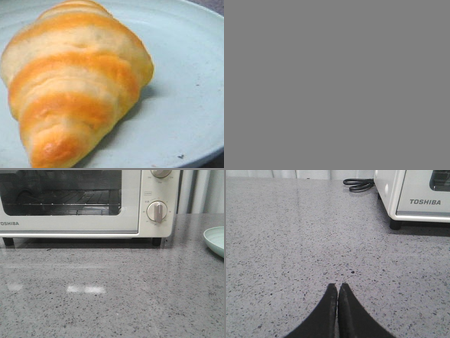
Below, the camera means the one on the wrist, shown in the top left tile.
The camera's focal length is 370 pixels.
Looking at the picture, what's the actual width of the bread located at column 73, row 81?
7.7 centimetres

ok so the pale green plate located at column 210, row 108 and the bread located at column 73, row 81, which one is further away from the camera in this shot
the pale green plate

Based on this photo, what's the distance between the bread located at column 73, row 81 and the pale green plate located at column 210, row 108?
8.6 centimetres

